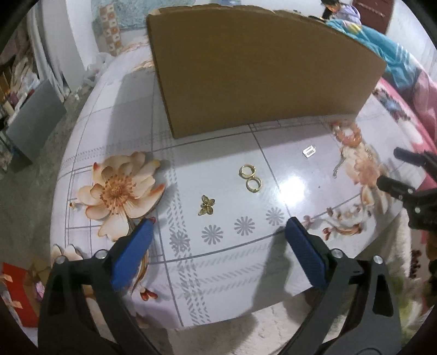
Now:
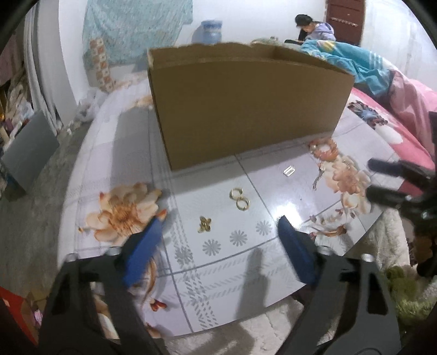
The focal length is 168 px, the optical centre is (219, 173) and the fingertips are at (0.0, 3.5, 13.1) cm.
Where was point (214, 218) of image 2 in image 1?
[219, 199]
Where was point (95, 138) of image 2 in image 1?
[95, 103]
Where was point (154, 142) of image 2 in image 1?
[158, 106]
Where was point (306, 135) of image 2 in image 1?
[329, 114]
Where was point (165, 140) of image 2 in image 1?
[166, 101]
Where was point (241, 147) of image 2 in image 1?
[256, 117]
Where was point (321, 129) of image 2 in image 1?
[345, 110]
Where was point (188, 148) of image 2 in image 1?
[196, 112]
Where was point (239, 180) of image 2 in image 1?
[252, 155]
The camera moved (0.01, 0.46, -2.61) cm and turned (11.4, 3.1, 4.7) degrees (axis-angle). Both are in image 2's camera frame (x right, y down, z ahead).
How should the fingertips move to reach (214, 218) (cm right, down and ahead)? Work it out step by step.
Same point in image 1: (219, 199)
Lens distortion: too large to triangulate
Estimated depth ~ 14.6 cm
Right of the camera = (x - centre x) * depth / focal length = (214 - 219) * 14.6 / 168 = -0.4 cm
Down from the camera = (y - centre y) * depth / focal length = (218 - 173) * 14.6 / 168 = 3.9 cm
From the fingertips = (right, down, depth) - fingertips = (-0.4, 3.9, 14.6) - (0.0, 3.5, 13.1) = (-0.4, 0.4, 1.5) cm
Would the fingertips close on that exact spot? maybe
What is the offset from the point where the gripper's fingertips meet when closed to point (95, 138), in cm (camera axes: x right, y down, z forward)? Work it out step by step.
Same point in image 1: (95, 103)
Lens distortion: too large to triangulate
Estimated depth ~ 22.2 cm
Right of the camera ~ -21.0 cm
Down from the camera ~ -5.9 cm
From the fingertips = (right, down, depth) - fingertips = (-21.0, -5.9, 22.2) - (0.0, 3.5, 13.1) = (-21.0, -9.4, 9.1) cm
Would the fingertips close on that exact spot? no
